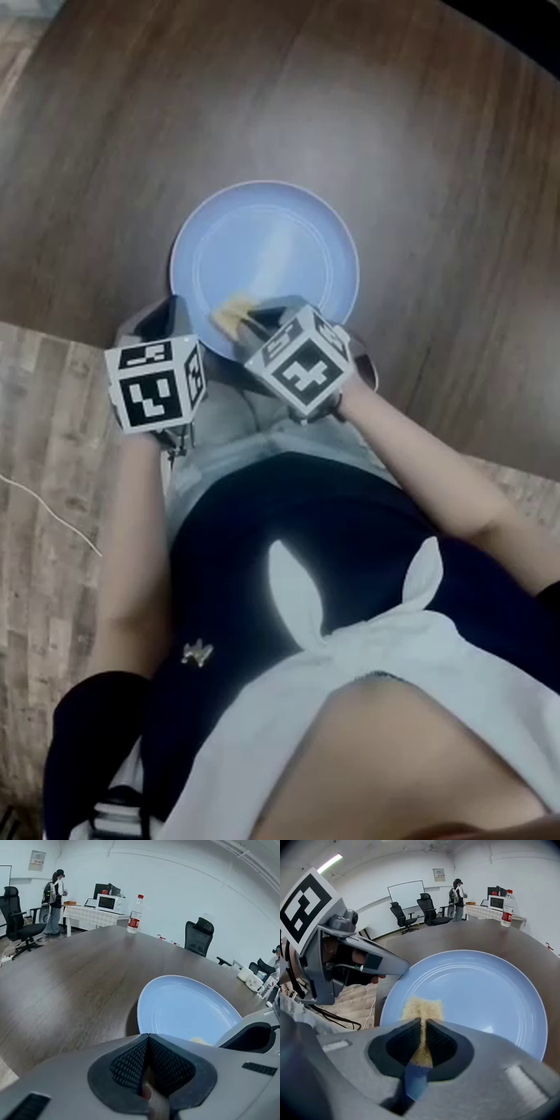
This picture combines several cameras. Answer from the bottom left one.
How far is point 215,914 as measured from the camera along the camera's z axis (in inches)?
78.89

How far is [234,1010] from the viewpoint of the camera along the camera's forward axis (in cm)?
20.1

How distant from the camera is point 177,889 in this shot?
1.983m

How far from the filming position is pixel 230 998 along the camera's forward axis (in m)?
0.316

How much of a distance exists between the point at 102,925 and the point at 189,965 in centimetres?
167.1

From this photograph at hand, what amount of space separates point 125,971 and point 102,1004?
12.0cm

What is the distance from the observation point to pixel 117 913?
1619 millimetres

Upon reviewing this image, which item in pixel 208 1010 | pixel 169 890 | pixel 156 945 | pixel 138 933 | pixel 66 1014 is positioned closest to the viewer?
pixel 66 1014

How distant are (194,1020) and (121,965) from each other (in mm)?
228

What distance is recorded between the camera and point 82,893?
2436 millimetres

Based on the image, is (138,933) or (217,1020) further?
(138,933)

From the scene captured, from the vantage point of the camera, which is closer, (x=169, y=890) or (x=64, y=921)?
(x=169, y=890)

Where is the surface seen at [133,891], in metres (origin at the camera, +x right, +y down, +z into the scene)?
(-0.203, -2.211, 2.229)

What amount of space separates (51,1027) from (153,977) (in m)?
0.242

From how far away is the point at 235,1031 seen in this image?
10.4 cm

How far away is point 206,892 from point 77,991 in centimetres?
315.5

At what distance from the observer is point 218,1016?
208 millimetres

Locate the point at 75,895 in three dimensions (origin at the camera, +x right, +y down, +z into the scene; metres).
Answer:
(-1.987, -2.576, 2.480)

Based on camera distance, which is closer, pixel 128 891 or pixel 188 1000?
pixel 188 1000

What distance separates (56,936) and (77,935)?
3066mm

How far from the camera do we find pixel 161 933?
252.8cm

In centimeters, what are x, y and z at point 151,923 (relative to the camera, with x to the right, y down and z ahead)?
(26.9, -141.7, 249.6)

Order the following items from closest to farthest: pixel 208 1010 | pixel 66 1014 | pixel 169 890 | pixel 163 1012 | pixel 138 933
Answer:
pixel 66 1014, pixel 163 1012, pixel 208 1010, pixel 138 933, pixel 169 890
